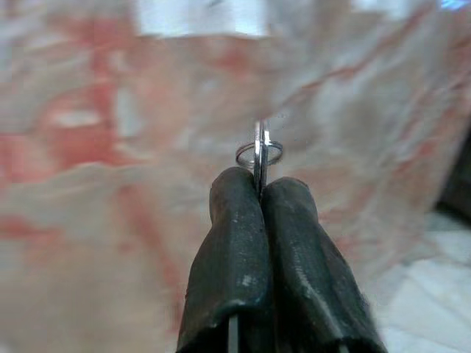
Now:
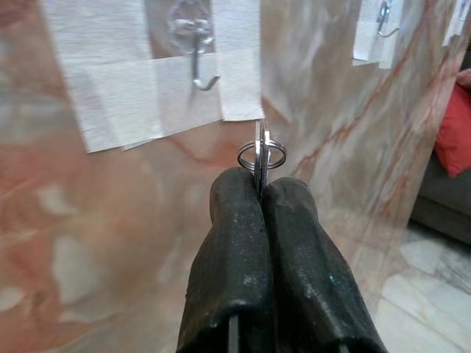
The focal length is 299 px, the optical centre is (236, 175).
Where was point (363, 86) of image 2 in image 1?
[369, 31]
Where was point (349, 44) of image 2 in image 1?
out of view
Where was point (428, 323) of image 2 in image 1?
[452, 308]
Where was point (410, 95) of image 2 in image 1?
[431, 52]
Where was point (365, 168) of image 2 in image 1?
[374, 116]
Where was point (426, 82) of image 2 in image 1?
[455, 43]
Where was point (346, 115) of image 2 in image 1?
[349, 55]
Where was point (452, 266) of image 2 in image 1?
out of view
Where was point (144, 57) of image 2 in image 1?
out of view
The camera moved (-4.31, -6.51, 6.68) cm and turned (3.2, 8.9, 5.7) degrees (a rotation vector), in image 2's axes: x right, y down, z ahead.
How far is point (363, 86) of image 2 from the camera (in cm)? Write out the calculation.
Same point in image 1: (369, 31)
Lens distortion: small
Corrected for the turn = (369, 31) rotated by (-3.2, -8.9, -5.7) degrees = (301, 48)
Parallax in x = 301 - 363 = -62 px
Pixels from centre = 301 - 236 = 65 px
Depth = (focal length · move right - pixels from centre · move ahead) / parallax = (299 · (-4.31) - 65 · 6.68) / (-62) = (-1288.69 - 434.2) / (-62) = -1722.89 / (-62) = 27.8 cm
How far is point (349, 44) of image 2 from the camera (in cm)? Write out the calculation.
Same point in image 1: out of view, so can't triangulate
Depth ≈ 23.6 cm
